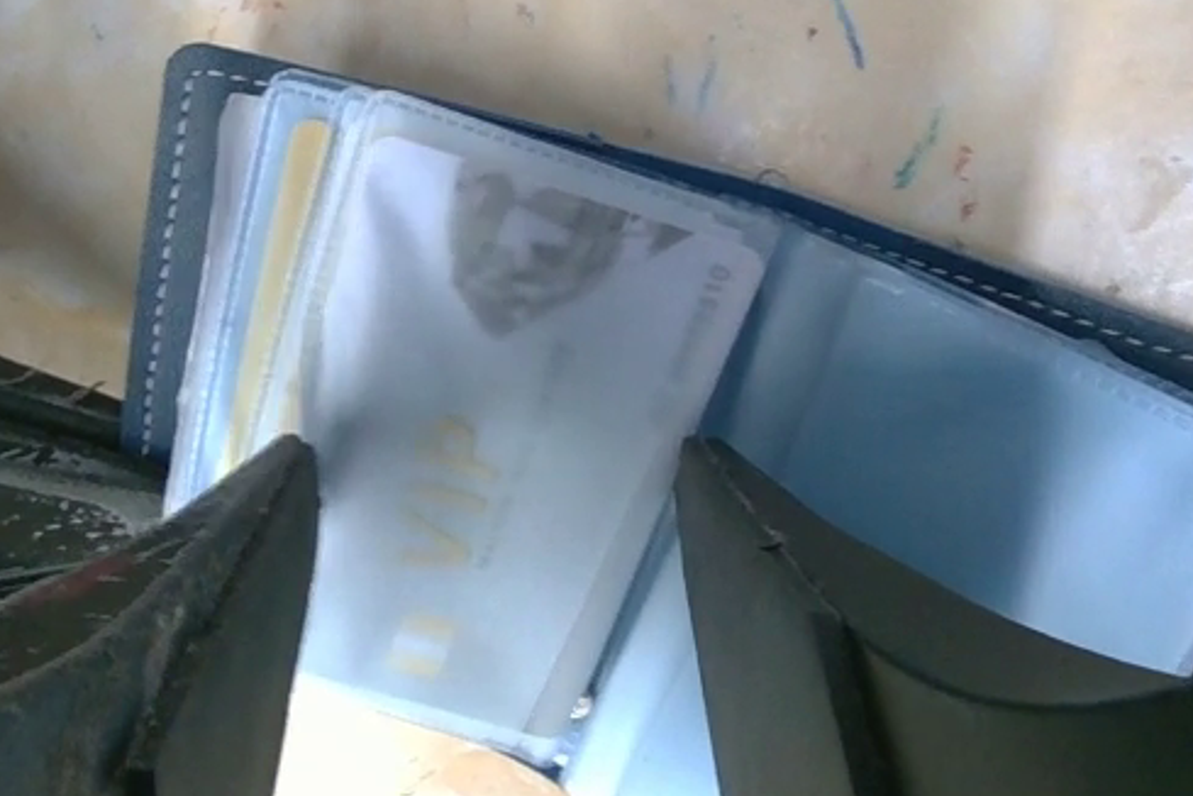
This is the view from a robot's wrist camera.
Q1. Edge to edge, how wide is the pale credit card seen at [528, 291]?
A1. Approx. 5.3 cm.

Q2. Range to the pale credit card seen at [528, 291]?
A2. Approx. 13.5 cm.

